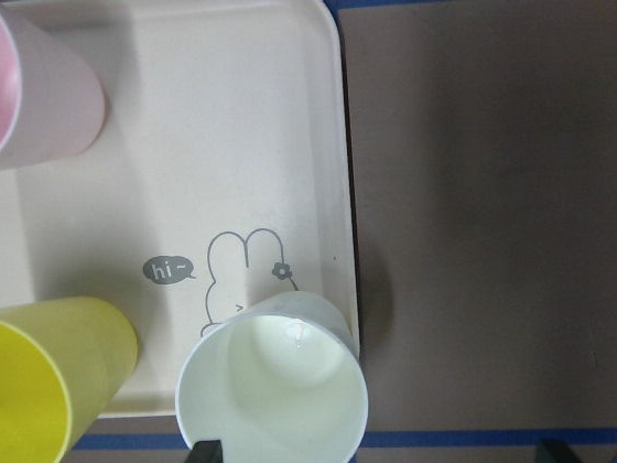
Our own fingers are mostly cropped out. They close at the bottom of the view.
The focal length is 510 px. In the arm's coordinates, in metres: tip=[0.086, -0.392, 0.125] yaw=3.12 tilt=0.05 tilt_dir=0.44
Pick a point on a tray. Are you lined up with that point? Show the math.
Tray: at (205, 204)
Spot straight below the gripper: (378, 339)
Gap right in the picture ~ -0.092 m
Gap up in the picture ~ 0.076 m
Picture right, in the arm's axes = (cos(yaw), sin(yaw)) = (cos(3.12), sin(3.12)) = (-1.000, 0.022)
Picture up, in the arm's axes = (-sin(yaw), cos(yaw)) = (-0.022, -1.000)
Move = gap right * picture right + gap up * picture up = -0.092 * (-1.000, 0.022) + 0.076 * (-0.022, -1.000) = (0.090, -0.078) m
Target = tip + move = (0.086, -0.392) + (0.090, -0.078) = (0.176, -0.470) m
Distance to move = sqrt(0.090**2 + (-0.078)**2) = 0.119 m
Lined up (within 0.02 m)? 0.119 >= 0.02, so no
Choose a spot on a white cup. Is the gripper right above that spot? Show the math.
White cup: at (271, 385)
Spot straight below the gripper: (378, 339)
Gap right in the picture ~ -0.059 m
Gap up in the picture ~ -0.024 m
Picture right, in the arm's axes = (cos(yaw), sin(yaw)) = (cos(3.12), sin(3.12)) = (-1.000, 0.022)
Picture up, in the arm's axes = (-sin(yaw), cos(yaw)) = (-0.022, -1.000)
Move = gap right * picture right + gap up * picture up = -0.059 * (-1.000, 0.022) + (-0.024) * (-0.022, -1.000) = (0.060, 0.023) m
Target = tip + move = (0.086, -0.392) + (0.060, 0.023) = (0.146, -0.369) m
Distance to move = sqrt(0.060**2 + 0.023**2) = 0.064 m
Lined up (within 0.02 m)? 0.064 >= 0.02, so no
